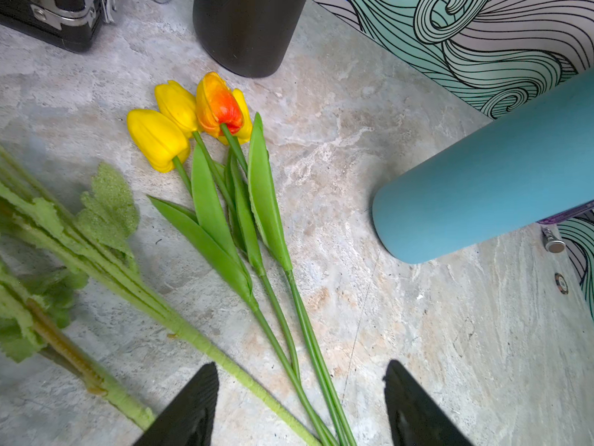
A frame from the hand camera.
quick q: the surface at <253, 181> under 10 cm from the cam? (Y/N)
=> N
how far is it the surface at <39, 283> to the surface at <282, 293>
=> 15.9 cm
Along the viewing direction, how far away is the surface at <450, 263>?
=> 35.2 cm
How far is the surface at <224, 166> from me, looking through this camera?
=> 23.0 cm
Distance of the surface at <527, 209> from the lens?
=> 19.4 cm
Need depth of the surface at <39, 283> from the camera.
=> 14.7 cm
